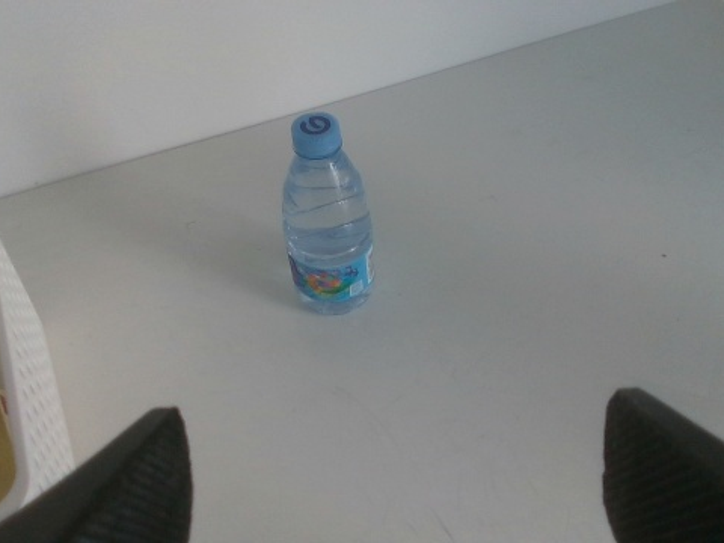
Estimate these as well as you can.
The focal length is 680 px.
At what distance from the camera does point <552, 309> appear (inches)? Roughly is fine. About 20 inches.
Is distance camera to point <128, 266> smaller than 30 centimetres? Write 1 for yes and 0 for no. 0
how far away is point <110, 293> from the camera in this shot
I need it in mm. About 560 millimetres.
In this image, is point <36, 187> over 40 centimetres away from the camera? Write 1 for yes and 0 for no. 1
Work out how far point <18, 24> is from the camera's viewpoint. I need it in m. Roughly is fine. About 0.55 metres.
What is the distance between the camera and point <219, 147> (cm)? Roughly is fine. About 69 centimetres.
